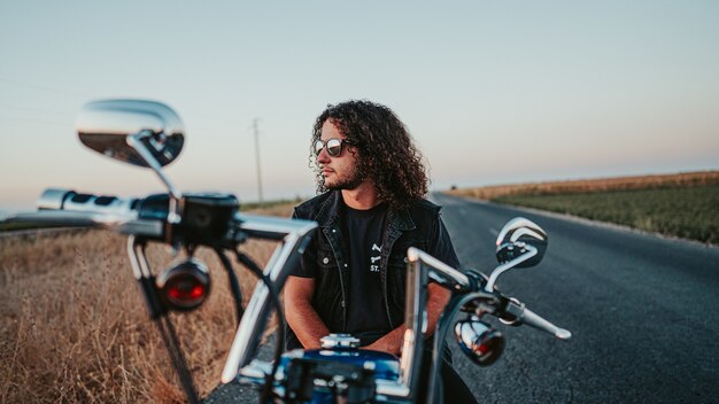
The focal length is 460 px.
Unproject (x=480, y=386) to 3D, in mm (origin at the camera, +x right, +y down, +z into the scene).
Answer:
(938, 1427, 3586)

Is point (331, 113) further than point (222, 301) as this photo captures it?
No

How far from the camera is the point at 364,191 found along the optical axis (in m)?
2.51

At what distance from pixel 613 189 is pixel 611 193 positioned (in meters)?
11.5

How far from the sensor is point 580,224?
17.3m

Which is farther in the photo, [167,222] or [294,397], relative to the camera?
[294,397]

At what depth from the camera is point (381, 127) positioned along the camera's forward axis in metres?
2.66

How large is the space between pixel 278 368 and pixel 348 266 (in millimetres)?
1163

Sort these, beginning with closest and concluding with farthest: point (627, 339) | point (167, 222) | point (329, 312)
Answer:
point (167, 222)
point (329, 312)
point (627, 339)

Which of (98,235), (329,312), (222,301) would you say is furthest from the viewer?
(98,235)

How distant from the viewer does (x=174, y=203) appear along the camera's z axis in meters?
0.93

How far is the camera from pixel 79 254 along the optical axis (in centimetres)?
369

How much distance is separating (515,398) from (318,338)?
1.88m

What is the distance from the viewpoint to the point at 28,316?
3.21 metres

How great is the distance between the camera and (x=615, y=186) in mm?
67875

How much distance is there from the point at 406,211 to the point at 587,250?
9121 millimetres

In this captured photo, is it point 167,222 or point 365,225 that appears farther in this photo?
point 365,225

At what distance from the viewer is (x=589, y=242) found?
37.6 ft

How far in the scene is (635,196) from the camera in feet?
134

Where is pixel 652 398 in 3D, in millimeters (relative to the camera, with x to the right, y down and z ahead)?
(2023, 1358, 3193)

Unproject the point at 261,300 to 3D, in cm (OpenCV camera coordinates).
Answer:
(-24, 24, 113)

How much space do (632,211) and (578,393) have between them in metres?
22.3

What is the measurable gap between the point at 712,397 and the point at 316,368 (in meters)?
3.39
